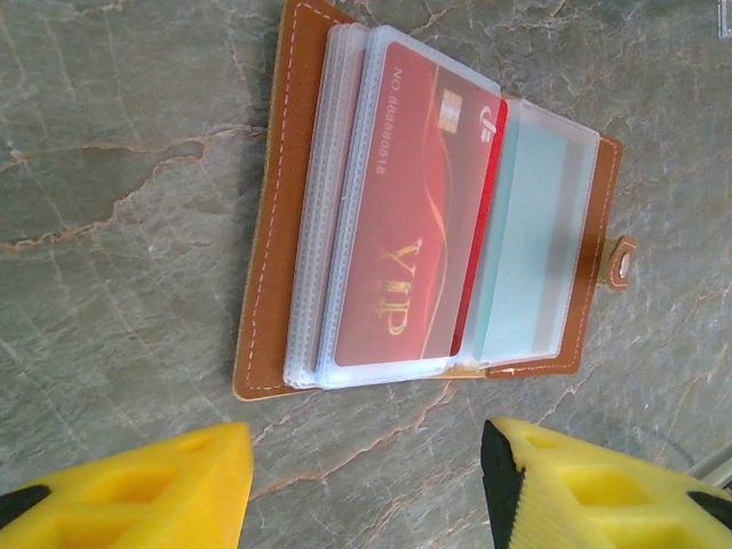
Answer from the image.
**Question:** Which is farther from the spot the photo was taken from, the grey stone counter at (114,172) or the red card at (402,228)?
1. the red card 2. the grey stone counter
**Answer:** 1

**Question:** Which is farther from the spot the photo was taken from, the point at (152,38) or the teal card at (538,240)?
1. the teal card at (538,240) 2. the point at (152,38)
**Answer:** 1

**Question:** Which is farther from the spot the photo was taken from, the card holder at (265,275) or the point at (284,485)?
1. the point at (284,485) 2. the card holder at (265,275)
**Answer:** 1

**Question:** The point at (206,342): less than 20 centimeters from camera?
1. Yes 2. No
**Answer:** 1

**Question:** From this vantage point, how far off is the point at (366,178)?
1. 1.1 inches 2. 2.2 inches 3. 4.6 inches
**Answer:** 3

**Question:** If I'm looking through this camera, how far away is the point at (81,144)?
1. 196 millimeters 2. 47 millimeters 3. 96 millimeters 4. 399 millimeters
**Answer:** 3

